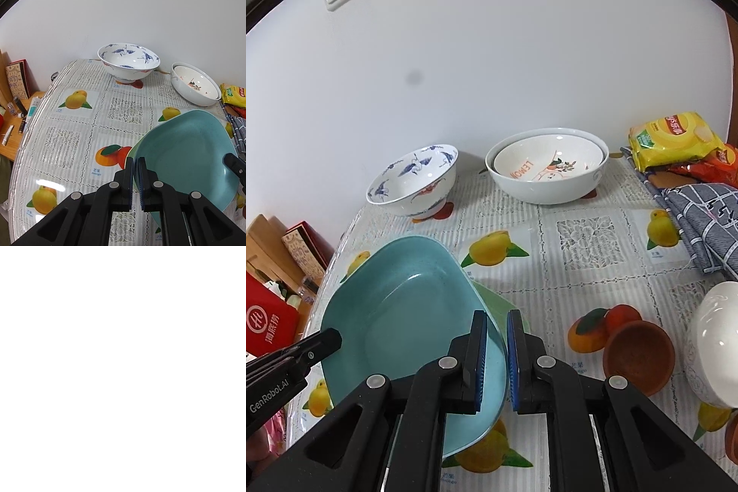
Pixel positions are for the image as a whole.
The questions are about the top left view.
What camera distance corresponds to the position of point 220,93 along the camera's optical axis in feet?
1.008

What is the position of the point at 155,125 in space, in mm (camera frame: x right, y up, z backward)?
(74, -6, -274)

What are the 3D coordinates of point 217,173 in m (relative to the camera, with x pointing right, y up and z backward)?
(0.133, -0.071, -0.124)

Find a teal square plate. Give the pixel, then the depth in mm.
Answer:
(184, 156), 141 mm

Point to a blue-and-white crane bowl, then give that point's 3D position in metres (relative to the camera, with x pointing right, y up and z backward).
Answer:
(129,63), at (0.016, 0.205, -0.385)

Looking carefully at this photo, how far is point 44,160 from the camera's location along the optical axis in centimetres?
20.1

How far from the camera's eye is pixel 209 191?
0.117 meters

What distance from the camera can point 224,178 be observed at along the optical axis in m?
0.117

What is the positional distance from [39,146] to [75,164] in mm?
96

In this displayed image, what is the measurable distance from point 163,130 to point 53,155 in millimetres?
209

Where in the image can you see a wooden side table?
[13,130]

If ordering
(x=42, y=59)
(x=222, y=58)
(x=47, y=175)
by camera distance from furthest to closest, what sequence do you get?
(x=42, y=59), (x=222, y=58), (x=47, y=175)

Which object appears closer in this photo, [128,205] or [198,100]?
[128,205]

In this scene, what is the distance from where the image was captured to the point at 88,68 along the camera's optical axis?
379 millimetres

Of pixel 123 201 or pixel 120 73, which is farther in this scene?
pixel 120 73

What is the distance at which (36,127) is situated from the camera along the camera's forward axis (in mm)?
237

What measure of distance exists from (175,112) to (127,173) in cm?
25.5

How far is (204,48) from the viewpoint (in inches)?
12.57

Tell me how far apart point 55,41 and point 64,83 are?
0.235 meters

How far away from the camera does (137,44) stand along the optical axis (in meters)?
0.369
